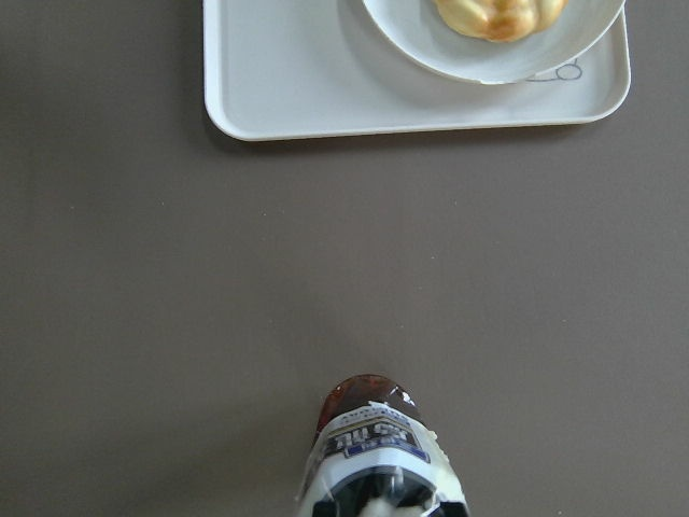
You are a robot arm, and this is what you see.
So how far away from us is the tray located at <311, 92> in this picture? It's 0.373 meters away.
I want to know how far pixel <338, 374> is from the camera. Somewhere near 0.357 meters.
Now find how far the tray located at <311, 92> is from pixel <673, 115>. Somewhere around 0.265 meters.
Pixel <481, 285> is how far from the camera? 0.357 meters, roughly.
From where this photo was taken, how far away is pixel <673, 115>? About 0.361 meters from the camera.
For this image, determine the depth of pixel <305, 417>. Roughly 0.355 meters.
